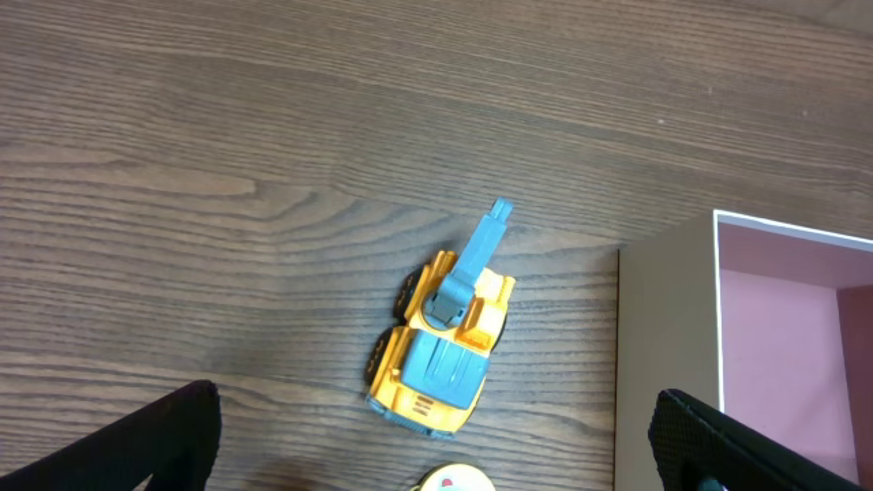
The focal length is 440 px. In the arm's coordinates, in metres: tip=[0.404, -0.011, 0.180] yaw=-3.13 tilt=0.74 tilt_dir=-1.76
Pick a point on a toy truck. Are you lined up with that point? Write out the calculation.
Toy truck: at (431, 353)
Spot straight below the gripper: (386, 382)
Offset right in the picture ≈ 0.020 m
Offset up in the picture ≈ 0.015 m
Picture right, in the arm's axes = (cos(yaw), sin(yaw)) = (cos(-3.13), sin(-3.13)) = (-1.000, -0.012)
Picture up, in the arm's axes = (-sin(yaw), cos(yaw)) = (0.012, -1.000)
Move = offset right · picture right + offset up · picture up = 0.020 · (-1.000, -0.012) + 0.015 · (0.012, -1.000) = (-0.020, -0.015) m
Goal = tip + move = (0.404, -0.011) + (-0.020, -0.015) = (0.384, -0.026) m
Distance to move = √((-0.020)² + (-0.015)²) = 0.025 m
Lined up (within 0.02 m)? 0.025 ≥ 0.02, so no
